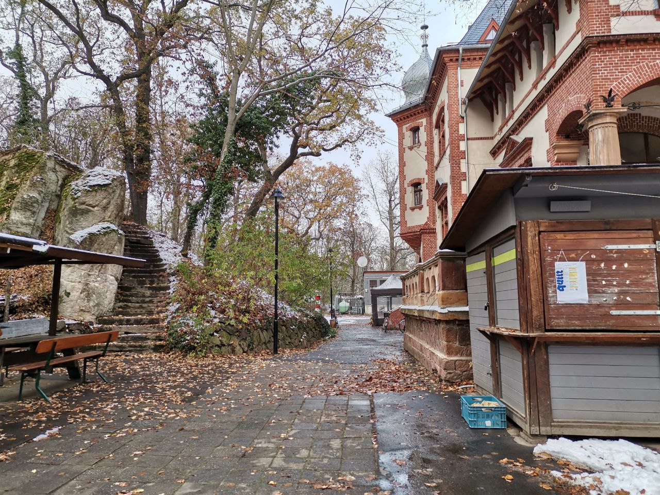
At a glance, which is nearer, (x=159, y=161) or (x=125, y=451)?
(x=125, y=451)

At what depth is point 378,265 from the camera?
6562cm

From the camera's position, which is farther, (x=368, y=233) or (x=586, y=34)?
(x=368, y=233)

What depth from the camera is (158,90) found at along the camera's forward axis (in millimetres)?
22781

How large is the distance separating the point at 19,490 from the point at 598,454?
16.1 ft

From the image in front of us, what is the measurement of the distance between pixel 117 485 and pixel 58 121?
71.8 feet

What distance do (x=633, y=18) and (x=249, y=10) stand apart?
12.2 m

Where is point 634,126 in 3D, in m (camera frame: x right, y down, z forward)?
(8.23, -3.28, 11.10)

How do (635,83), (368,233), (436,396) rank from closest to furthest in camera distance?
(436,396)
(635,83)
(368,233)

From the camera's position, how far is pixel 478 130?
17.5 meters

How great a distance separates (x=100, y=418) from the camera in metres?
5.23

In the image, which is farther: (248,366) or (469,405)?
(248,366)

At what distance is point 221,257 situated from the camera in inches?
473

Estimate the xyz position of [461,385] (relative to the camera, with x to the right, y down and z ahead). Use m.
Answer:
(2.13, 2.25, 6.68)

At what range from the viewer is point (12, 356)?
6391 mm

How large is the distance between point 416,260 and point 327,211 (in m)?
8.37

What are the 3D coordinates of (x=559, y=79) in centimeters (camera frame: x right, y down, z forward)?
(572, -418, 1024)

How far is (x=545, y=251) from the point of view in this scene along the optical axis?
4293 mm

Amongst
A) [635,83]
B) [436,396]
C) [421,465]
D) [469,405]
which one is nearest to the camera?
[421,465]

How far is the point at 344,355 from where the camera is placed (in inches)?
480

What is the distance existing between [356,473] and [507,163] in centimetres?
1330

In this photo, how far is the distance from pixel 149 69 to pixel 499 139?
16.6 metres

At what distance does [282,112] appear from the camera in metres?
19.8
